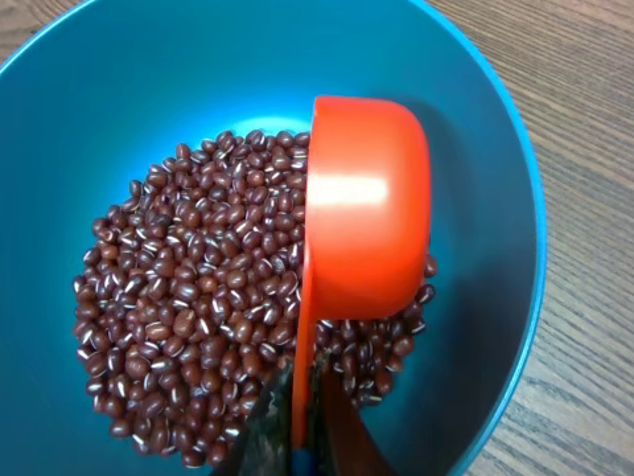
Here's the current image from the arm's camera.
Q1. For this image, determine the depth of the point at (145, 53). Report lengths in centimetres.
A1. ~15.1 cm

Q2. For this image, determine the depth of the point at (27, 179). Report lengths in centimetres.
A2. ~14.6 cm

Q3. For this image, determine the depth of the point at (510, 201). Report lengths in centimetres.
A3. ~10.6 cm

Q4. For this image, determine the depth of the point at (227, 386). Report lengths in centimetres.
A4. ~13.8 cm

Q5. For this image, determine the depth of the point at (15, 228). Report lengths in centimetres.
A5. ~14.3 cm

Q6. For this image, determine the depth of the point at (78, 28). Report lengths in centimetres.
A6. ~13.7 cm

